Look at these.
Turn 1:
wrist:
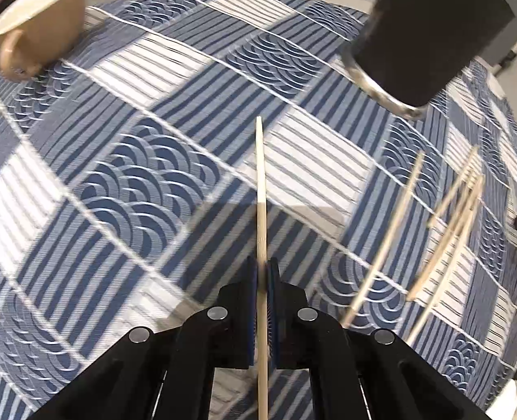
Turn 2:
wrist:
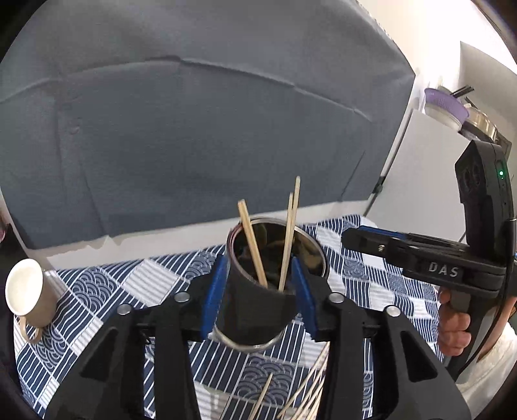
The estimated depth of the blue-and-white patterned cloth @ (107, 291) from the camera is 23 centimeters.
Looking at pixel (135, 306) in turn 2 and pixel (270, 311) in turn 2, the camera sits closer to pixel (270, 311) in turn 2.
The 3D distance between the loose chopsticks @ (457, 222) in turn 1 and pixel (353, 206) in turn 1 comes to 13 centimeters.
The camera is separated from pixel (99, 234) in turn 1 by 12 centimeters.
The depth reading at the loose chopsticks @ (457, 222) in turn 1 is 18 centimeters.
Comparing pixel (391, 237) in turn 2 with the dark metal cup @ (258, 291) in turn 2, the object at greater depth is the dark metal cup @ (258, 291) in turn 2.
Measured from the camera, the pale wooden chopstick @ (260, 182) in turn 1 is 15 centimeters away.
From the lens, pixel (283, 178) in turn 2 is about 46 centimeters away.
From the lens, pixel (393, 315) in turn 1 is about 14 centimeters away.
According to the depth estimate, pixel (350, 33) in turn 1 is 23 centimeters from the camera.
